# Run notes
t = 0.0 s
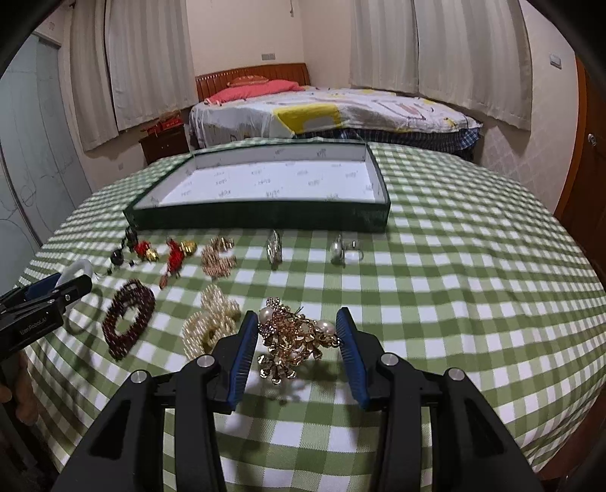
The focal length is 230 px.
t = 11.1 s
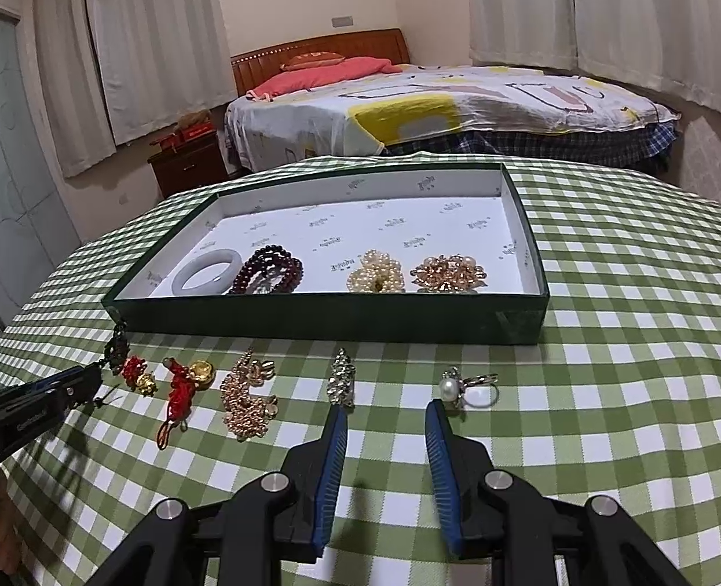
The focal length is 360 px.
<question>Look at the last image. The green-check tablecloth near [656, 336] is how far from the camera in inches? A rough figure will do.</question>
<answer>Depth: 6 inches.</answer>
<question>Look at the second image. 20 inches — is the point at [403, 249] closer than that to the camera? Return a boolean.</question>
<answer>True</answer>
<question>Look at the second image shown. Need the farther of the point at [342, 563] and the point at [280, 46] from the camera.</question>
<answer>The point at [280, 46], it's more distant.</answer>
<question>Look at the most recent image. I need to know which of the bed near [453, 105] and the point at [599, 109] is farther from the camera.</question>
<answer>Probably the point at [599, 109].</answer>
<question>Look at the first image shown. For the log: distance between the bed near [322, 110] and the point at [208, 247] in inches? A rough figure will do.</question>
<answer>Roughly 23 inches.</answer>
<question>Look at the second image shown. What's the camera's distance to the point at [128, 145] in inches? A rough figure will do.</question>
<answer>Looks like 76 inches.</answer>
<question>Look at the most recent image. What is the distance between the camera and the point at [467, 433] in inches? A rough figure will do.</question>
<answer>6 inches or so.</answer>
